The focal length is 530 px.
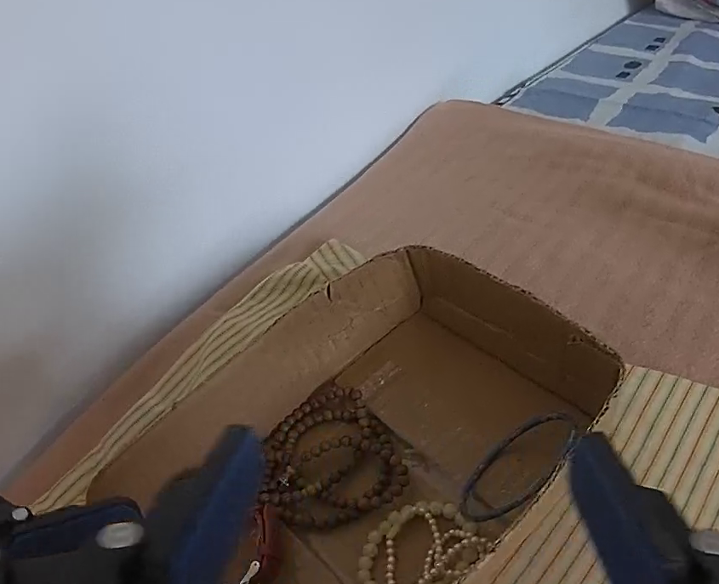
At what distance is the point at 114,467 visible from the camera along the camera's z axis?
261 millimetres

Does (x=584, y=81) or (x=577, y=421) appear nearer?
(x=577, y=421)

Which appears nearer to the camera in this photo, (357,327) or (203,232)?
(357,327)

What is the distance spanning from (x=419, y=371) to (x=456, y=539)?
113mm

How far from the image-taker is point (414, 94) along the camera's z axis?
0.57m

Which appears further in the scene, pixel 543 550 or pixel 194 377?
pixel 194 377

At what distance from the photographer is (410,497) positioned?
0.872 ft

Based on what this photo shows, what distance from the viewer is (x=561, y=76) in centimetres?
67.5

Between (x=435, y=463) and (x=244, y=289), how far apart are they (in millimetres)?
243

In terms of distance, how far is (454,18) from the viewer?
56.4 centimetres

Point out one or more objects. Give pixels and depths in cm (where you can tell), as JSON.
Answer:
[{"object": "open cardboard box", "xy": [491, 298], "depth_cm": 29.3}, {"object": "dark bangle", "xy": [521, 468]}]

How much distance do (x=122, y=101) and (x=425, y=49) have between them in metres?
0.35

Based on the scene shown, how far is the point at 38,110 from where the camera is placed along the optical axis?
0.32m

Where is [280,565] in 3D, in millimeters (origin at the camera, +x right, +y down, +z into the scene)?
(-45, 147, 253)

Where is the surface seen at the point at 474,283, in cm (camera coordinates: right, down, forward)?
(6.7, -0.5, 29.9)

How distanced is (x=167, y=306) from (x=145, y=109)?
17.4 centimetres

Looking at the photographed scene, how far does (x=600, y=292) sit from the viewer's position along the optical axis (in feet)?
1.12

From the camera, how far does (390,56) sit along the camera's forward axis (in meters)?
0.52
